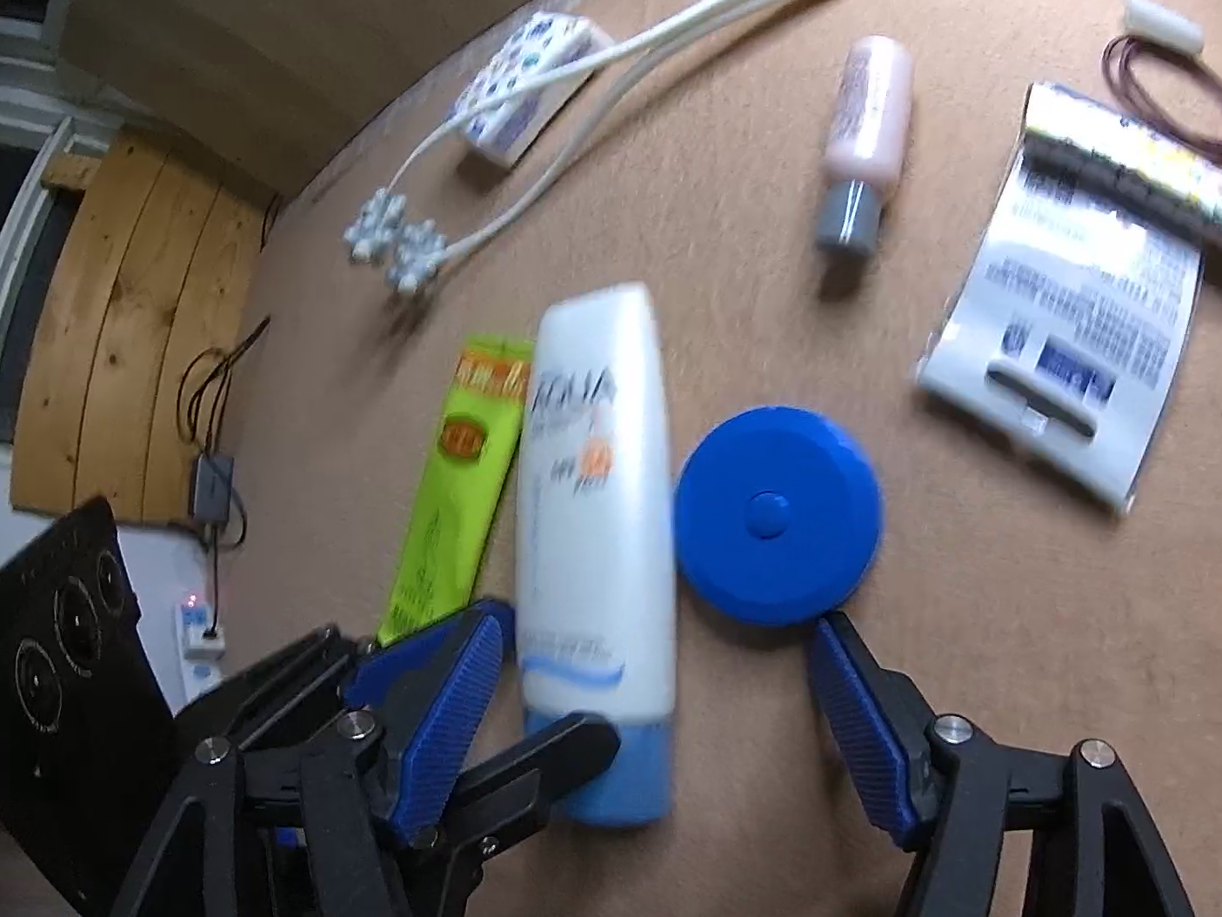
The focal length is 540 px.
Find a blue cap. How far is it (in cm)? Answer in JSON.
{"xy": [777, 500], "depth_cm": 11.2}
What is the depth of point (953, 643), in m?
0.103
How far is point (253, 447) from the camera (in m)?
0.366
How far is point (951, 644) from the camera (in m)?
0.103
